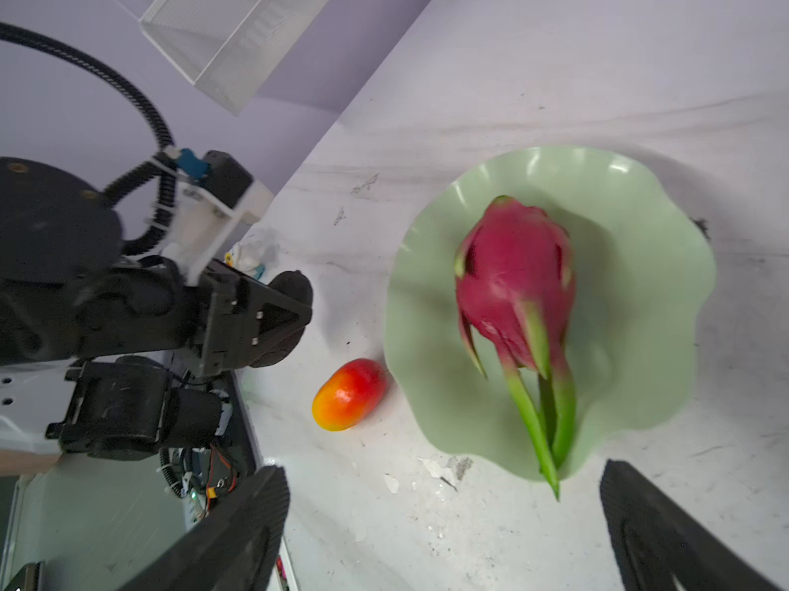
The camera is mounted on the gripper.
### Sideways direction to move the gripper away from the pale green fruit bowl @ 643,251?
Left.

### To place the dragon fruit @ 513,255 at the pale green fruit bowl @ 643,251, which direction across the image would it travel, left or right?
Right.

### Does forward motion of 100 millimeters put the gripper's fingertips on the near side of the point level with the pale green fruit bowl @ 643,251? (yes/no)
Yes.

